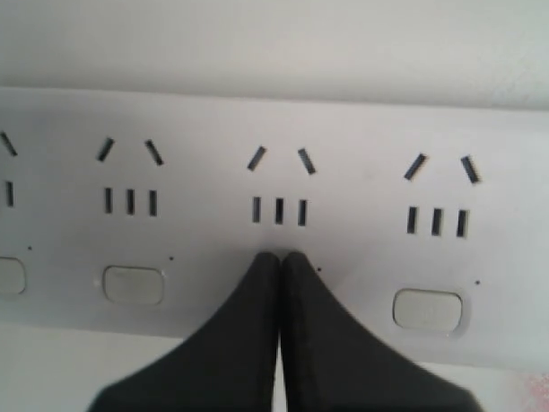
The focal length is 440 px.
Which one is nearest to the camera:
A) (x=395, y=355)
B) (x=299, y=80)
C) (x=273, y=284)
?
(x=395, y=355)

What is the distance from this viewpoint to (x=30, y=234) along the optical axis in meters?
0.124

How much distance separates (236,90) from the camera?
0.422 feet

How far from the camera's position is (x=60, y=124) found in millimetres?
117

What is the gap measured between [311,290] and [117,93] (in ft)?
0.231

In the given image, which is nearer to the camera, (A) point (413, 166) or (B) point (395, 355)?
(B) point (395, 355)

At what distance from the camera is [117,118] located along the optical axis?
11.6cm

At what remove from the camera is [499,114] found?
0.356ft

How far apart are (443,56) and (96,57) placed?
99 millimetres

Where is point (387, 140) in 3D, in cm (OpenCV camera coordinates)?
(2.9, -1.7, 11.1)

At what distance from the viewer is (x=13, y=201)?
4.85 inches

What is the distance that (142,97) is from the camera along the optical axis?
0.374 ft

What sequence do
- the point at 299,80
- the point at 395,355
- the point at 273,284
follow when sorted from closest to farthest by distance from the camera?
the point at 395,355, the point at 273,284, the point at 299,80

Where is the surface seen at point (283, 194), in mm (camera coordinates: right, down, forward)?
(2, -3, 116)

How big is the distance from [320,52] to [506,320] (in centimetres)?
8.7

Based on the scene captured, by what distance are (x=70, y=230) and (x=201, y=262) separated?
0.121ft

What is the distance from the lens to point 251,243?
119 mm

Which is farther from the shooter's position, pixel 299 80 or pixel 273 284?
pixel 299 80

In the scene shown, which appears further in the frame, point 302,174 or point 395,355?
point 302,174

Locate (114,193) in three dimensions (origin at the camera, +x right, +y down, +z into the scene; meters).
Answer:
(-0.043, -0.003, 0.119)

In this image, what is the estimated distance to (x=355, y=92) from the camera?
0.125m

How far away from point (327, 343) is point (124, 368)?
10.4 cm

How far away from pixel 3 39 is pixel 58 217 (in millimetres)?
57
